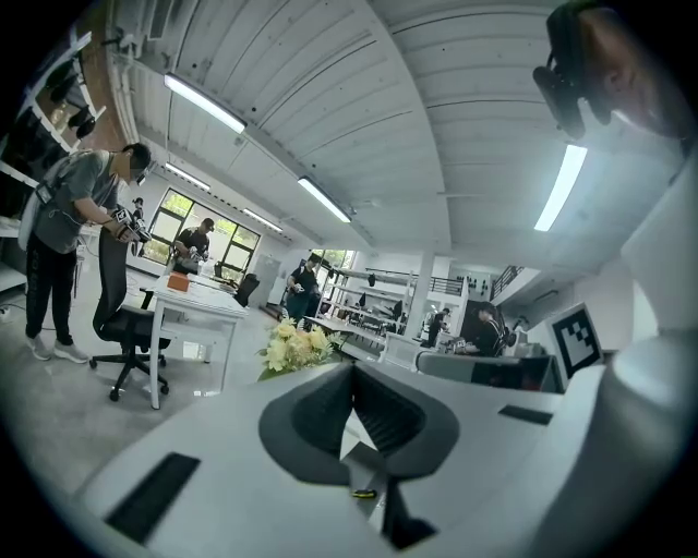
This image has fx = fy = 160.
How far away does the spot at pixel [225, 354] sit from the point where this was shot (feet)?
5.3 feet
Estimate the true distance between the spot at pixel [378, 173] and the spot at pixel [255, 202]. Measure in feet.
9.6 feet
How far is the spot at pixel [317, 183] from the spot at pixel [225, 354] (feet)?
9.5 feet
